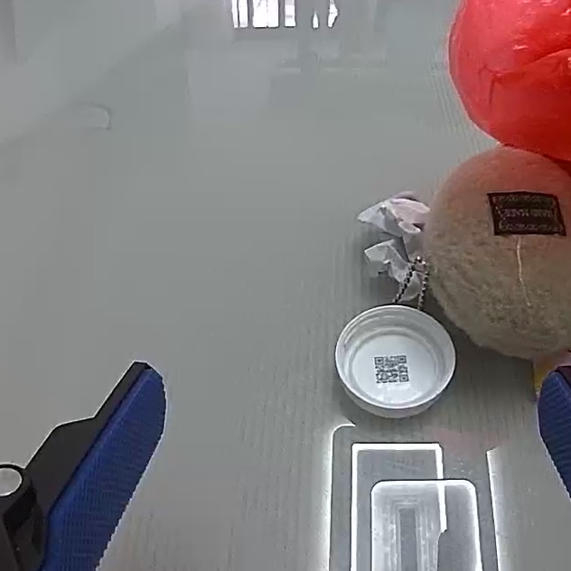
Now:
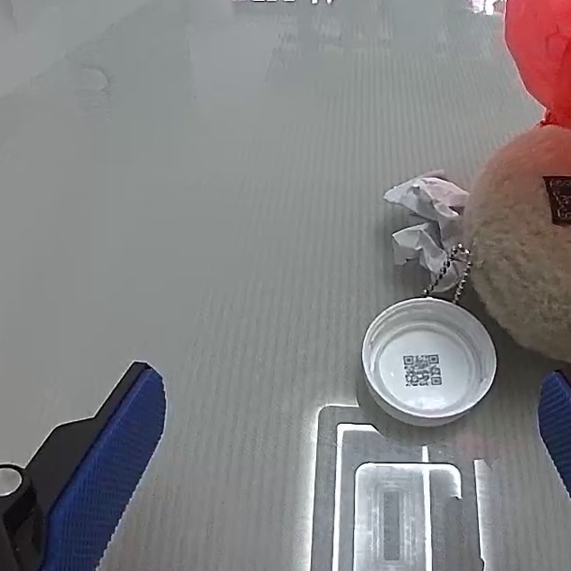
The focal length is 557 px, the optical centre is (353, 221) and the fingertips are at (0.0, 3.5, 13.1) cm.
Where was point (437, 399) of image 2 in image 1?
[404, 394]
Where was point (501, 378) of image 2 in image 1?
[461, 373]
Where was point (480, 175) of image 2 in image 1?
[437, 194]
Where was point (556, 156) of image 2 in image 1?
[501, 174]
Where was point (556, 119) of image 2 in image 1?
[501, 141]
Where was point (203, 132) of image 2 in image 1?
[205, 154]
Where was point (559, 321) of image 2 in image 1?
[504, 320]
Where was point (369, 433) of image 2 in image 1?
[350, 428]
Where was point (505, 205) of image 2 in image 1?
[455, 220]
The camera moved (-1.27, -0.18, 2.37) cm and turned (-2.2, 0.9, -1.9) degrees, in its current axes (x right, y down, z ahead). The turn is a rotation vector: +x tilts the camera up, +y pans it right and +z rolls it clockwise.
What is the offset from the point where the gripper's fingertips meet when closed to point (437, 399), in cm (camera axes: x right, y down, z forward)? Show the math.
Match in image 1: (404, 394)
Lens distortion: small
Without the rotation = (404, 394) rotated by (2.2, -0.9, 1.9) degrees = (389, 372)
Disparity in x = 389 − 437 = -48 px
Pixels from centre = 389 − 353 = 36 px
Depth = (focal length × move right − pixels from centre × move ahead) ÷ disparity = (557 × (-1.27) − 36 × 2.37) ÷ (-48) = (-707.39 − 85.32) ÷ (-48) = -792.71 ÷ (-48) = 16.5 cm
Right of the camera ≈ 2.6 cm
Down from the camera ≈ 5.5 cm
From the fingertips = (right, down, depth) − fingertips = (2.6, 5.5, 16.5) − (0.0, 3.5, 13.1) = (2.6, 2.0, 3.4) cm
Between the fingers? no
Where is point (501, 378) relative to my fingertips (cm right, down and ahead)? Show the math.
Match in image 1: (461, 373)
Lens distortion: large, but it has little effect on this depth
Without the rotation = (461, 373) rotated by (2.2, -0.9, 1.9) degrees = (446, 353)
Disparity in x = 446 − 501 = -55 px
Pixels from centre = 446 − 353 = 93 px
Depth = (focal length × move right − pixels from centre × move ahead) ÷ disparity = (557 × (-1.27) − 93 × 2.37) ÷ (-55) = (-707.39 − 220.41) ÷ (-55) = -927.8 ÷ (-55) = 16.9 cm
Right of the camera ≈ 4.7 cm
Down from the camera ≈ 5.0 cm
From the fingertips = (right, down, depth) − fingertips = (4.7, 5.0, 16.9) − (0.0, 3.5, 13.1) = (4.7, 1.5, 3.8) cm
Between the fingers? no
